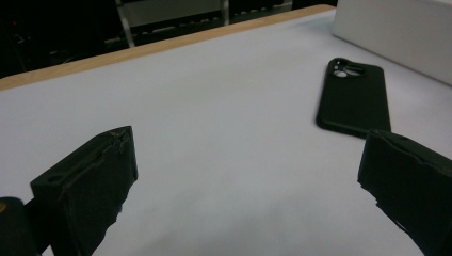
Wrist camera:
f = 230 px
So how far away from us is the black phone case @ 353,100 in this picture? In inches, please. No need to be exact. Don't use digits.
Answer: eleven inches
